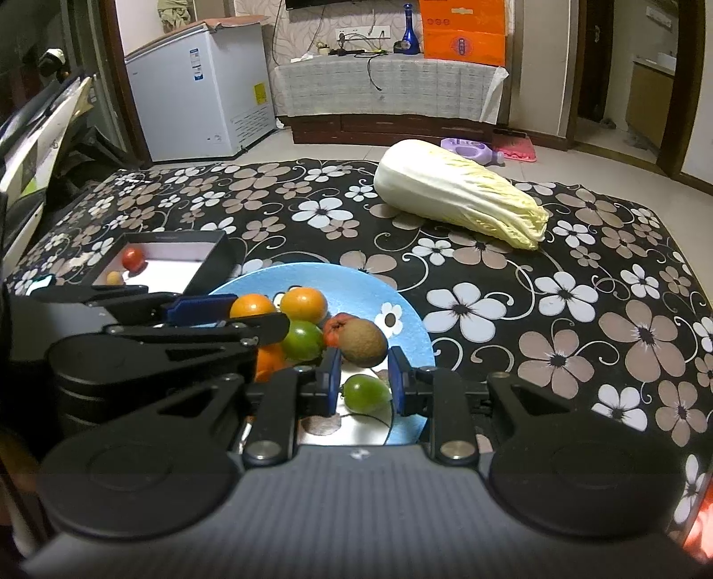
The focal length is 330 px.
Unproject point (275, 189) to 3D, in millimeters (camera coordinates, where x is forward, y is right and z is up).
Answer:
(479, -131, 128)

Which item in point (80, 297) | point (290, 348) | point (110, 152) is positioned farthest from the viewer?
point (110, 152)

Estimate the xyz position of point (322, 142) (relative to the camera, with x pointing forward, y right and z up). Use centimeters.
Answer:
(185.5, -23.5, 78.4)

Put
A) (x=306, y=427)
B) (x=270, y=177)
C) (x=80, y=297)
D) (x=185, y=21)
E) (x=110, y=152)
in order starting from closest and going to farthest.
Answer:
1. (x=80, y=297)
2. (x=306, y=427)
3. (x=270, y=177)
4. (x=110, y=152)
5. (x=185, y=21)

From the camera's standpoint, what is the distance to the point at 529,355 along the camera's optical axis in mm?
239

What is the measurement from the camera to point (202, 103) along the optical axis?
1.594 metres

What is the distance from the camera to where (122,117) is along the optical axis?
1721 millimetres

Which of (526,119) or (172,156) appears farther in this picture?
(172,156)

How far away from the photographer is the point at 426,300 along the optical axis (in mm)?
295

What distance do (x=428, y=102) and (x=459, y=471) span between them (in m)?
1.744

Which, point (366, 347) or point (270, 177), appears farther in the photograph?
point (270, 177)

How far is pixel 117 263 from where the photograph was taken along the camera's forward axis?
1.120ft

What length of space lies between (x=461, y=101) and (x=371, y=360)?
1.657 meters

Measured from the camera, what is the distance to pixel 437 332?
267 mm

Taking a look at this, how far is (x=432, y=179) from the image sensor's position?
33.8 centimetres

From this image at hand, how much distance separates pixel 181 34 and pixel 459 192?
1.931 meters

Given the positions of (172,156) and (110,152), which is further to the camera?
(172,156)

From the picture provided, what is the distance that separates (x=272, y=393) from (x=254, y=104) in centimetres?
223.0

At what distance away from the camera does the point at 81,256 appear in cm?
40.5

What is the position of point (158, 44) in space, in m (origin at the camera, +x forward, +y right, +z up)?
(1.342, -1.224, 1.380)

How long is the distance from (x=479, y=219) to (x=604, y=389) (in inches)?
8.40

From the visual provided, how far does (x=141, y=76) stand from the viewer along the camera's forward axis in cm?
152.1

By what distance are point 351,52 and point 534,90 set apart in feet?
3.741
